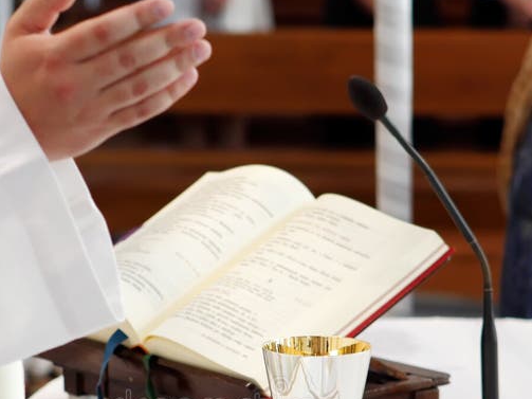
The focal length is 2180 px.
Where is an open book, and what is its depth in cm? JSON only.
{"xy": [262, 270], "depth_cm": 213.9}
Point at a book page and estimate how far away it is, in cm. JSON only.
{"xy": [299, 285], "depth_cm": 212.1}
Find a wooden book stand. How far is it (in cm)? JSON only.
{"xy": [236, 396], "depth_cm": 202.0}
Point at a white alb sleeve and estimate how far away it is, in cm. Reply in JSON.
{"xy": [16, 239], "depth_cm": 159.7}
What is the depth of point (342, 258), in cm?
214.0
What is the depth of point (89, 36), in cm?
152.7
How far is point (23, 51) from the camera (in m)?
1.57
